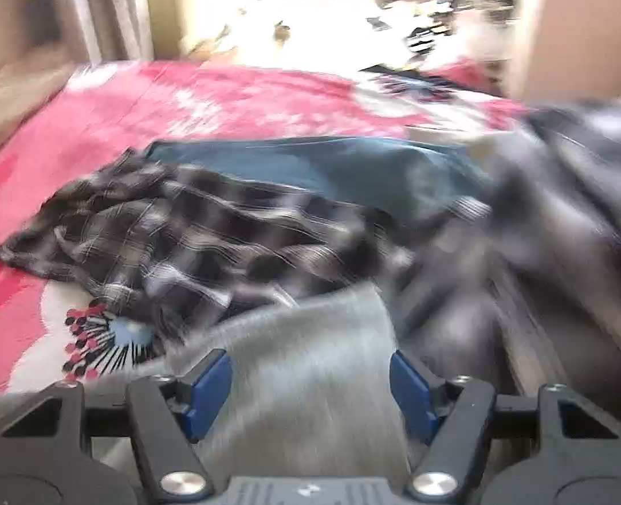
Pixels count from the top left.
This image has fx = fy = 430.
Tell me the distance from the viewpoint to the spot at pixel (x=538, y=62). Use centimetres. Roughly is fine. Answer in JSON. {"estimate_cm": 120}
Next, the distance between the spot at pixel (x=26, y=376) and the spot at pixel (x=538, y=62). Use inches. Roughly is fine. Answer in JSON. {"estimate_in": 61}
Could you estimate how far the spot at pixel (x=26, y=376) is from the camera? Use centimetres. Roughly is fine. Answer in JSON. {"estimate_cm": 29}
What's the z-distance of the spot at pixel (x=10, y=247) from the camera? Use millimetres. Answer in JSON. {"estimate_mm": 385}
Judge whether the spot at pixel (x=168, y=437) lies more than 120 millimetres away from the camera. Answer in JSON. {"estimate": false}
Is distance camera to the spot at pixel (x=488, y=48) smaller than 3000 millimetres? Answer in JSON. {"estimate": true}
